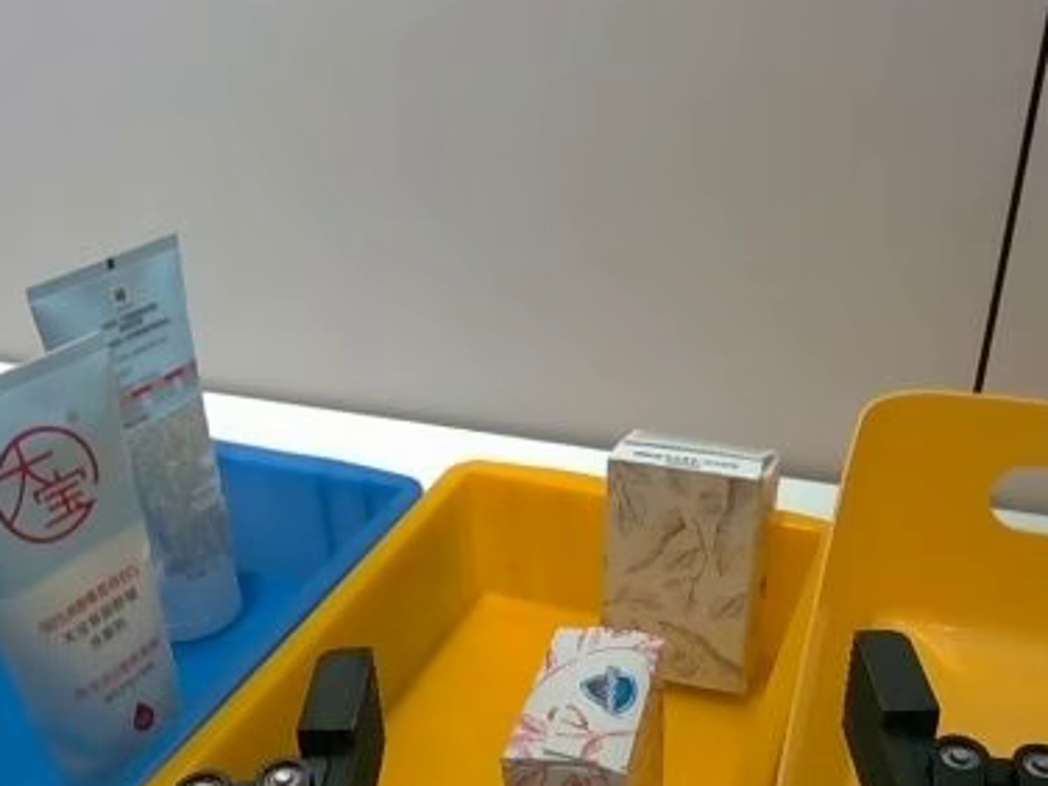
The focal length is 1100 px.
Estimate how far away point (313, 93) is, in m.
0.55
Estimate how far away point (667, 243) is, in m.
0.54
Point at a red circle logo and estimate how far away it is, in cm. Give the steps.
Position in the image: (45, 483)
Edges: (45, 427), (45, 542)
Span in pixels = 542 - 427 = 115 px
Physical span ≈ 3.5 cm
Depth = focal length × physical span / span in pixels = 1100 × 3.5 / 115 = 33.5 cm
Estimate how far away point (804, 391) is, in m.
0.56
